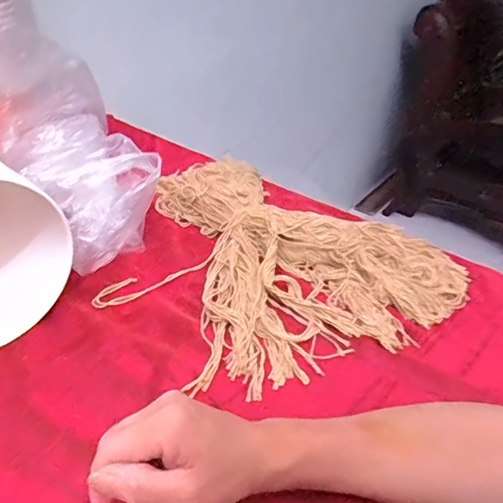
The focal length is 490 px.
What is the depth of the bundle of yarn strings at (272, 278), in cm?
56.7
